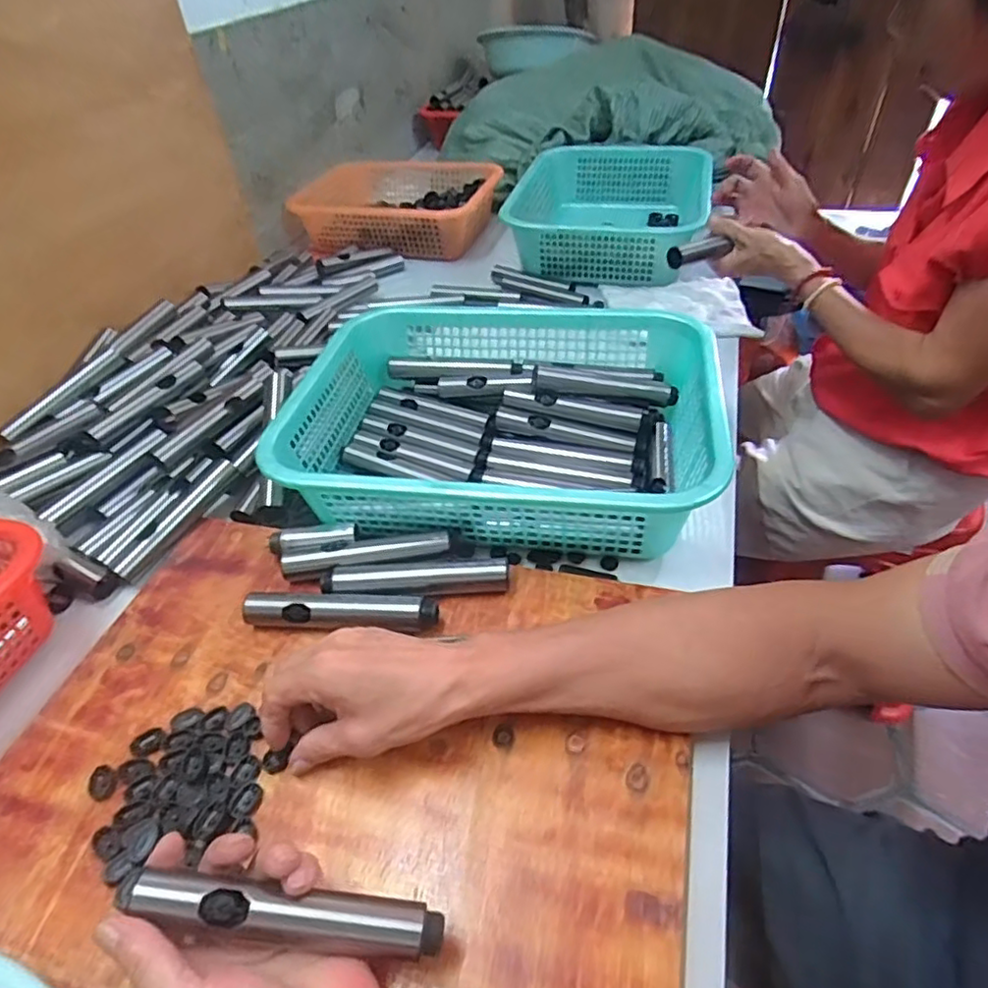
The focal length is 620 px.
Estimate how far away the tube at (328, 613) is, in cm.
49.2
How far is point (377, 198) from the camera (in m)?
1.100
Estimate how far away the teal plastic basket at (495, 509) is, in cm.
60.4
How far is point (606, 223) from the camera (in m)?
0.991
